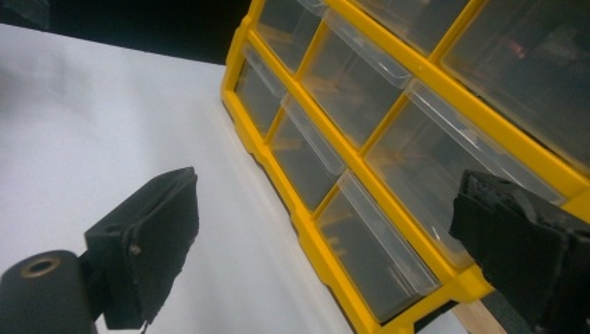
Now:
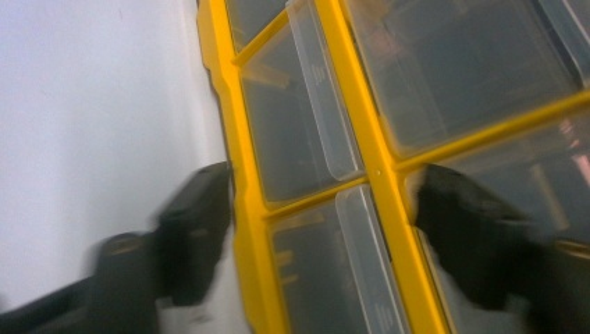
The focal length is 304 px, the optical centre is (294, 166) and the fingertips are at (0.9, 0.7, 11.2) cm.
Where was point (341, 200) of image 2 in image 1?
[342, 185]
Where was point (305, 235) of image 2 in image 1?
[342, 225]
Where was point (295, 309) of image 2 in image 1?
[350, 266]
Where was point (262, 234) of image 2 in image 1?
[314, 229]
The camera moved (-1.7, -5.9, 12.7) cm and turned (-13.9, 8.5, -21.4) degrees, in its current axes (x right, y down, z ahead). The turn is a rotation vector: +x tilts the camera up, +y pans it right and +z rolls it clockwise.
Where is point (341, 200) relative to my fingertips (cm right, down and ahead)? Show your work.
In image 1: (342, 185)
Lens distortion: small
With the camera's turn undone = (342, 185) rotated by (13.9, -8.5, 21.4) degrees = (301, 120)
Shift in y = 120 - 200 = -80 px
Pixels from centre = 120 - 166 = -46 px
Depth = (focal length · move down - pixels from centre · move ahead) / shift = (304 · (-5.9) - (-46) · 12.7) / (-80) = (-1793.6 - (-584.2)) / (-80) = -1209.4 / (-80) = 15.1 cm
Right of the camera = (x - centre x) · depth / focal length = (341 - 294) · 15.1 / 304 = 2.3 cm
Down from the camera = (y - centre y) · depth / focal length = (200 - 166) · 15.1 / 304 = 1.7 cm
From the fingertips = (right, down, depth) - fingertips = (2.3, 1.7, 15.1) - (0.9, 0.7, 11.2) = (1.4, 1.0, 3.9) cm
Between the fingers? no
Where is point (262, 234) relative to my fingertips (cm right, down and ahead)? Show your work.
In image 1: (314, 229)
Lens distortion: small
With the camera's turn undone = (314, 229) rotated by (13.9, -8.5, 21.4) degrees = (259, 151)
Shift in y = 151 - 234 = -83 px
Pixels from centre = 151 - 166 = -15 px
Depth = (focal length · move down - pixels from centre · move ahead) / shift = (304 · (-5.9) - (-15) · 12.7) / (-83) = (-1793.6 - (-190.5)) / (-83) = -1603.1 / (-83) = 19.3 cm
Right of the camera = (x - centre x) · depth / focal length = (262 - 294) · 19.3 / 304 = -2.0 cm
Down from the camera = (y - centre y) · depth / focal length = (234 - 166) · 19.3 / 304 = 4.3 cm
From the fingertips = (right, down, depth) - fingertips = (-2.0, 4.3, 19.3) - (0.9, 0.7, 11.2) = (-2.9, 3.6, 8.1) cm
Between the fingers? no
